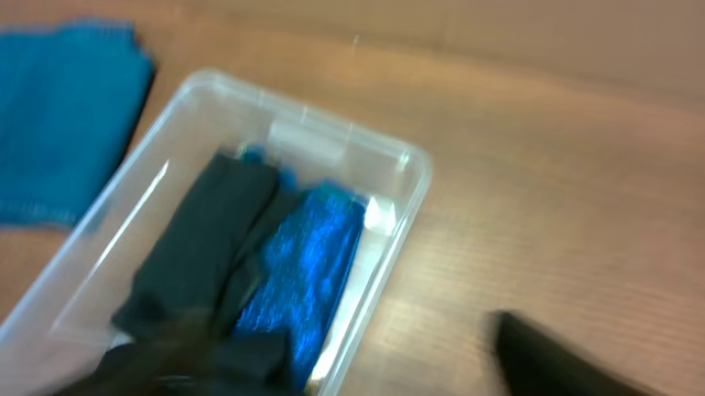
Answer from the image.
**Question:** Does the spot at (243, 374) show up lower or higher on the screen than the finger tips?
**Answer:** Lower

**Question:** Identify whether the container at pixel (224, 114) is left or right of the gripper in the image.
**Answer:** Left

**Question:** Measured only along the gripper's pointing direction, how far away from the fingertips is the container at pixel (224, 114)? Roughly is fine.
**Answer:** 33 cm

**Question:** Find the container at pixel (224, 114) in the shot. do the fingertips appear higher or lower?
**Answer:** Lower

